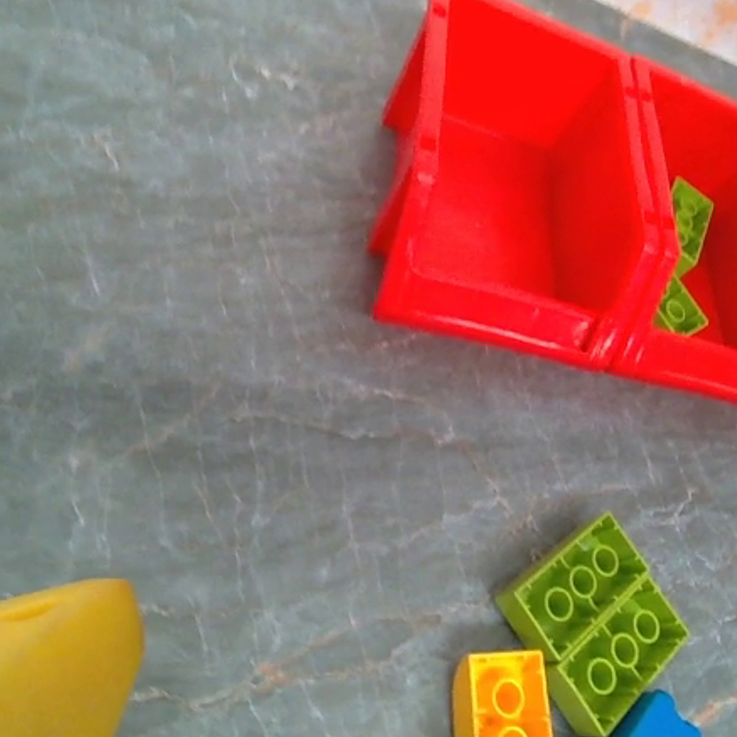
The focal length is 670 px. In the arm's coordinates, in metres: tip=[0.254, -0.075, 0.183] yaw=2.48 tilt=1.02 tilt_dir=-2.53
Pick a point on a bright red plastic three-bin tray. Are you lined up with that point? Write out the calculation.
Bright red plastic three-bin tray: pixel (523, 231)
Where the gripper would land if lowered straight down: (250, 676)
Gap right in the image: about 0.121 m
Gap up in the image: about 0.236 m
Image right, in the arm's axes = (cos(yaw), sin(yaw)) = (cos(2.48), sin(2.48)) = (-0.789, 0.614)
Image up, in the arm's axes = (-sin(yaw), cos(yaw)) = (-0.614, -0.789)
Move = gap right * image right + gap up * image up = 0.121 * (-0.789, 0.614) + 0.236 * (-0.614, -0.789) = (-0.240, -0.112) m
New position = tip + move = (0.254, -0.075) + (-0.240, -0.112) = (0.014, -0.187) m
Distance to move = sqrt((-0.240)^2 + (-0.112)^2) = 0.265 m
Lined up (within 0.02 m)? 0.265 >= 0.02, so no
